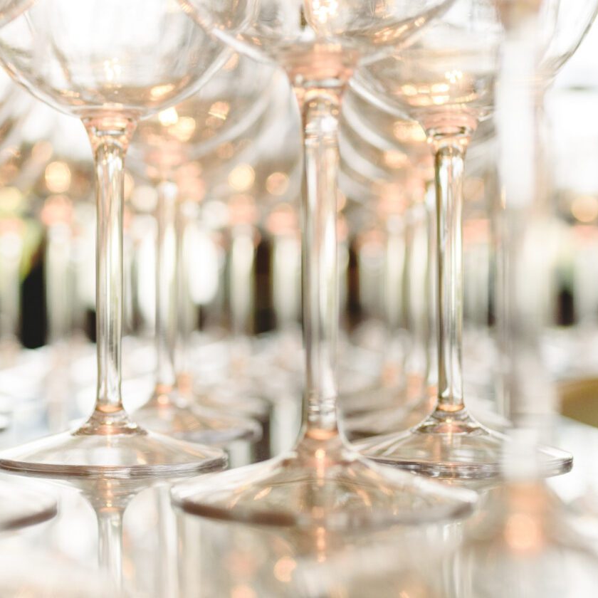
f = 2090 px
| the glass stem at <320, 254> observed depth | 19.9 in |
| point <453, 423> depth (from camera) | 23.1 in |
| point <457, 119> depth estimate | 23.8 in |
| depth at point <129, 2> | 21.7 in |
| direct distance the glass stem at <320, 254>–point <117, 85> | 3.6 in |
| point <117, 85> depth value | 22.3 in |
